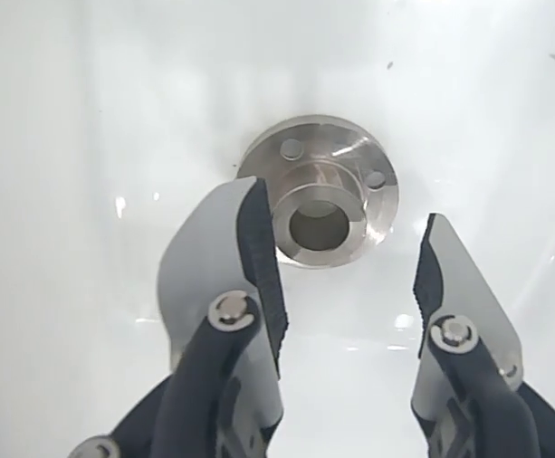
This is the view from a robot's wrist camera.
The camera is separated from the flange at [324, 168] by 134 mm.
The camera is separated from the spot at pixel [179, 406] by 75 mm.
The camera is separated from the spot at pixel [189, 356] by 83 mm.
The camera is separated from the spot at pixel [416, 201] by 156 mm.
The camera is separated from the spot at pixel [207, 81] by 138 mm.
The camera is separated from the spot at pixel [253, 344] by 85 mm.
